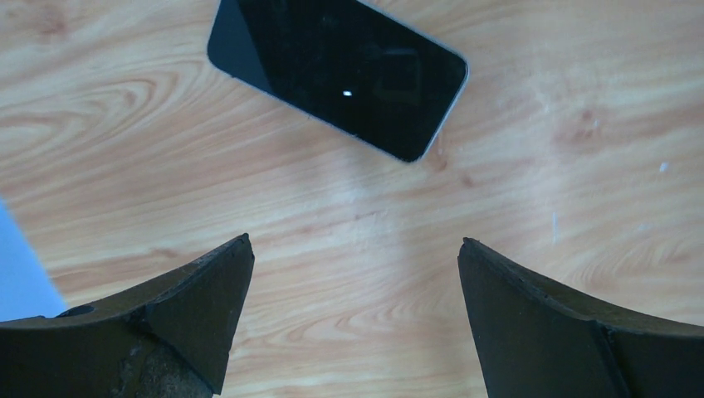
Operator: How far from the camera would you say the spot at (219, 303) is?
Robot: I'd estimate 11.3 centimeters.
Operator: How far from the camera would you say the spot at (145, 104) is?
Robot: I'd estimate 23.7 centimeters.
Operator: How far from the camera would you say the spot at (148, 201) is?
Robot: I'd estimate 26.0 centimeters.
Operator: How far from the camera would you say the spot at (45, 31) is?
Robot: I'd estimate 22.8 centimeters.
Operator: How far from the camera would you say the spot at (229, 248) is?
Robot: I'd estimate 12.5 centimeters.
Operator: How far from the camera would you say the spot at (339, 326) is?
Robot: I'd estimate 27.7 centimeters.
